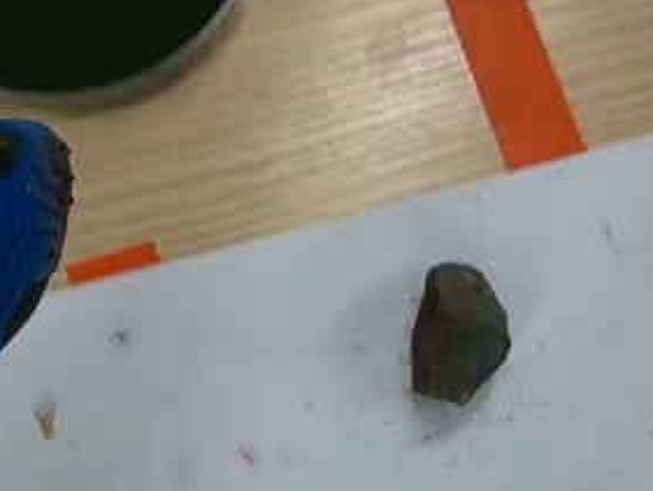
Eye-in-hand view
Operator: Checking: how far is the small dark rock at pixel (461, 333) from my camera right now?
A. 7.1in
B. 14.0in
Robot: A. 7.1in
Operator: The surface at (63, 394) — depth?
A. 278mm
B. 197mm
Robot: B. 197mm
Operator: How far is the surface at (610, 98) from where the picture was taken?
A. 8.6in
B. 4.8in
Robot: A. 8.6in
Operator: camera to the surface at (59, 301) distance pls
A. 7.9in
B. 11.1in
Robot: A. 7.9in
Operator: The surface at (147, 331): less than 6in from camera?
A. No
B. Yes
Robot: A. No
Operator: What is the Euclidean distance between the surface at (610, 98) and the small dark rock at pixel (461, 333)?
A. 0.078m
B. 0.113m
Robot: A. 0.078m
